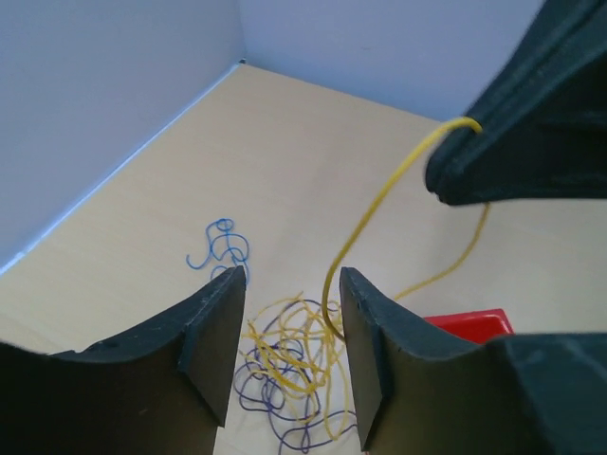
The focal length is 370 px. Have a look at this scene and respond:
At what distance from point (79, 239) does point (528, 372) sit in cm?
54.9

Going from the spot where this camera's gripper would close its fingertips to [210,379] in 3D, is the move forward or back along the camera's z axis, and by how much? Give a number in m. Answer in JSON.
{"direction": "back", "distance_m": 0.051}

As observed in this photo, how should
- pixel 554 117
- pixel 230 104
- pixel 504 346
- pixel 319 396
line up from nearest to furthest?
pixel 504 346, pixel 554 117, pixel 319 396, pixel 230 104

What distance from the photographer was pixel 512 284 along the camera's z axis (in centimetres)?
46.6

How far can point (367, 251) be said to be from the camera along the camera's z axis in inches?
19.21

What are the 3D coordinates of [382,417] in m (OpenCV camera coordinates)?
(0.015, 0.037, 0.074)

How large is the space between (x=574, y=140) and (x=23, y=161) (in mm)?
525

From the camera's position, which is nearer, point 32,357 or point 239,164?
point 32,357

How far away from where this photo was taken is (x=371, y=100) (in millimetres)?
724

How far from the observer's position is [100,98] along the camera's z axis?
0.493 m

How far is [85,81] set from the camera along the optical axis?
18.34 inches

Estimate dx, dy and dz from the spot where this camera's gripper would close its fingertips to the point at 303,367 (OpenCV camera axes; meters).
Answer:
(0.003, 0.127, 0.244)

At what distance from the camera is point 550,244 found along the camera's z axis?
50.7 cm

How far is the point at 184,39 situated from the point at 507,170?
2.043 ft

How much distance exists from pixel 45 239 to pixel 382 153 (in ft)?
1.651

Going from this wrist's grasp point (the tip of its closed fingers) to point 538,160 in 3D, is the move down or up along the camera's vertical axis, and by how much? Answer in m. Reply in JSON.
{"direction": "up", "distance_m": 0.038}

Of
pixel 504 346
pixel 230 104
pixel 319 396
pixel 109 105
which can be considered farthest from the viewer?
pixel 230 104

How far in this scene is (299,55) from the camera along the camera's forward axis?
722mm

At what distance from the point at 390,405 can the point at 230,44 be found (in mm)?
773

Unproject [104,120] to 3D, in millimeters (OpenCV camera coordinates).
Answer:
(-281, -156, 512)

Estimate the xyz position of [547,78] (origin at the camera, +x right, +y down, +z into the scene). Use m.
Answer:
(0.067, -0.043, 0.102)

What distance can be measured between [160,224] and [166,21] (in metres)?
0.308

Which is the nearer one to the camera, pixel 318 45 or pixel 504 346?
pixel 504 346

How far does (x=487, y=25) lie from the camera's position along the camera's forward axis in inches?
21.94

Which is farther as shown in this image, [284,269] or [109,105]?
[109,105]

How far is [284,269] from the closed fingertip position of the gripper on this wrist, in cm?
31.9

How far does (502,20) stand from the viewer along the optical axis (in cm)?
54.6
